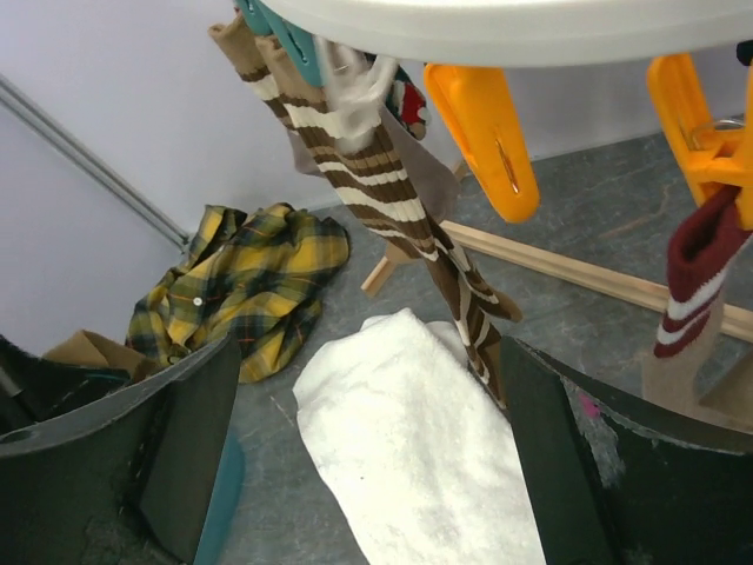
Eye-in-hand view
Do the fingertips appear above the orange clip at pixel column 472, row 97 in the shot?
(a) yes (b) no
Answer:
b
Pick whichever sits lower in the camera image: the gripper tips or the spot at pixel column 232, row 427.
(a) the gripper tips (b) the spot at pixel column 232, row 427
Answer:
b
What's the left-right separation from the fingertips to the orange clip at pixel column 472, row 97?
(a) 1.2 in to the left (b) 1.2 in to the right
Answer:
b
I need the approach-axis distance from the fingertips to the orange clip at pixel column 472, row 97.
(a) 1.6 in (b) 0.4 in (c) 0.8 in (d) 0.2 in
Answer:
a
